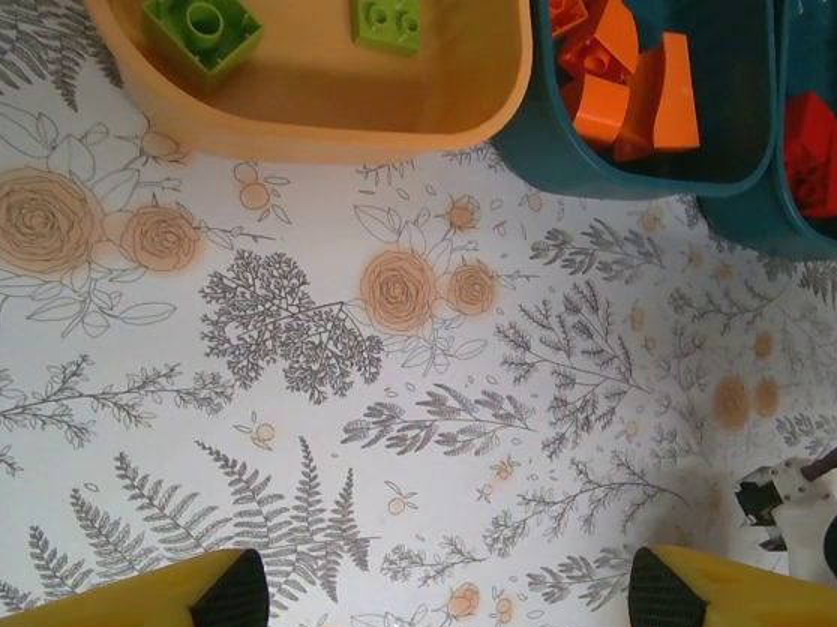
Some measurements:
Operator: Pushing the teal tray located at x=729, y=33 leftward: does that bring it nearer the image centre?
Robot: yes
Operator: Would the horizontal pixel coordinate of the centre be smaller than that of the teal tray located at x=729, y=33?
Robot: yes
